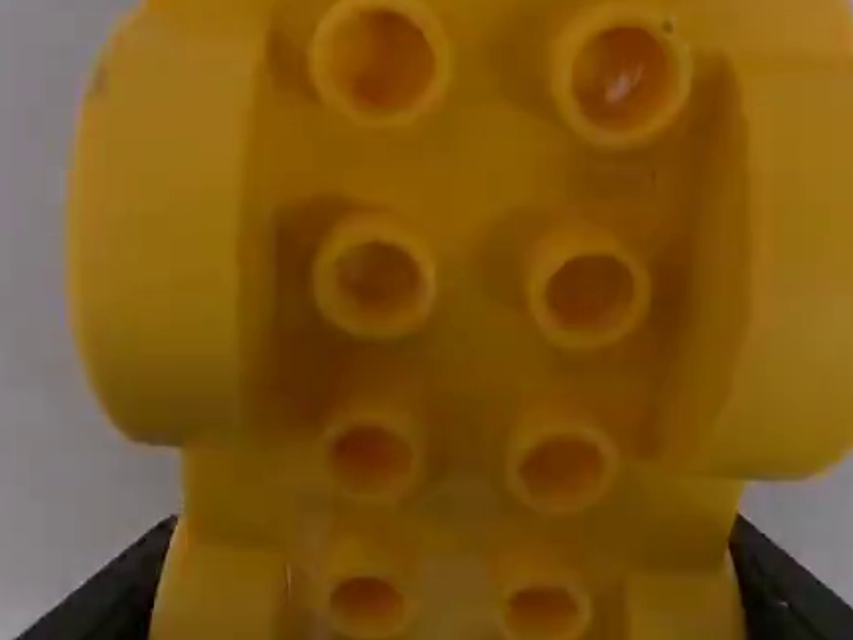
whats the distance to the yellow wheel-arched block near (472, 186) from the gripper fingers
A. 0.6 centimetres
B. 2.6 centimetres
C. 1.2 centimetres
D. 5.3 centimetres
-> D. 5.3 centimetres
